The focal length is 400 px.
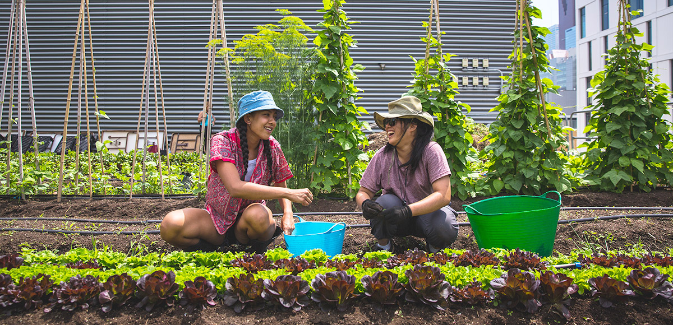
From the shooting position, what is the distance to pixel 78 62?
9.54 meters

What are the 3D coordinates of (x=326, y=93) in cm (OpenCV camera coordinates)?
(-10, -66, 385)

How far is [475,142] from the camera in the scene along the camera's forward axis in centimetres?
726

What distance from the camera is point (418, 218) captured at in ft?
8.54

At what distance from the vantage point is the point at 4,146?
8656mm

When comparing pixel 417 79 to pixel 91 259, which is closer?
pixel 91 259

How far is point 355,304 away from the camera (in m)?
1.60

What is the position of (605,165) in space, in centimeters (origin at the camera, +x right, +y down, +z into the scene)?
(291, 3, 433)

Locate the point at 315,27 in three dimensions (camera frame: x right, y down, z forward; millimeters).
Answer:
(-487, -3122, 9297)

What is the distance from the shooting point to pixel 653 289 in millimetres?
1544

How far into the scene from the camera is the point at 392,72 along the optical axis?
9227 mm

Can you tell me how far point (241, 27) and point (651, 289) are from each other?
29.6ft

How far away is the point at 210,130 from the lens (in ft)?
13.0

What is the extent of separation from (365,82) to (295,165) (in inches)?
218

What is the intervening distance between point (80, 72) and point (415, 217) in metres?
3.73

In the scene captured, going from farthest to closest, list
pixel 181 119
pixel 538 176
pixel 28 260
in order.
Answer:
pixel 181 119 → pixel 538 176 → pixel 28 260

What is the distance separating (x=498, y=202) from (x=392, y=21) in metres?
7.31

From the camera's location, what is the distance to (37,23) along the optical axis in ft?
30.0

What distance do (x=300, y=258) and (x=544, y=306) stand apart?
1.05m

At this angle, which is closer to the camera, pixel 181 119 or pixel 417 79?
pixel 417 79

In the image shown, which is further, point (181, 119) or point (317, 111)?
point (181, 119)

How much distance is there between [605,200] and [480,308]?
10.7 feet

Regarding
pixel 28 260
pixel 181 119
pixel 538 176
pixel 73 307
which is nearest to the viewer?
pixel 73 307
